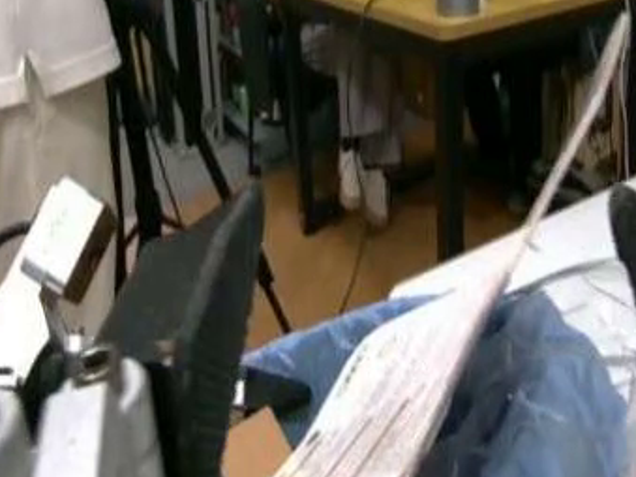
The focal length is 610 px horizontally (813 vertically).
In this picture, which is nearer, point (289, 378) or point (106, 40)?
point (289, 378)

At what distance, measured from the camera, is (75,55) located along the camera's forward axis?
2.666ft

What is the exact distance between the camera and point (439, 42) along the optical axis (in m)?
1.371

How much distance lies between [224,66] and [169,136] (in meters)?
0.423

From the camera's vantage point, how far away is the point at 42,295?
13.57 inches

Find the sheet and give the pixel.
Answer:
(417,384)

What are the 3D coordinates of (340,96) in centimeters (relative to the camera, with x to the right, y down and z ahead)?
(8.6, -40.0, 229.3)

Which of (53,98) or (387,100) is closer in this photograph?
(53,98)

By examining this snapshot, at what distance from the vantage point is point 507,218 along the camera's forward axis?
2277 millimetres

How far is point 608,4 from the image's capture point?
155.6 centimetres

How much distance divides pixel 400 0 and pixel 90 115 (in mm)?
960

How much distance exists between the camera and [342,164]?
235.5cm

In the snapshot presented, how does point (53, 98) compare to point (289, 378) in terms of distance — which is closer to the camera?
point (289, 378)

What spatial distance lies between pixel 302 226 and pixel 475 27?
119.5 cm

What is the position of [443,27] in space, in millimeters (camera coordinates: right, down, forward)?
(286, -360, 1361)

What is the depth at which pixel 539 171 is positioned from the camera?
7.039ft

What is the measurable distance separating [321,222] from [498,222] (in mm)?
691

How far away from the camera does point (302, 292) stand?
83.00 inches
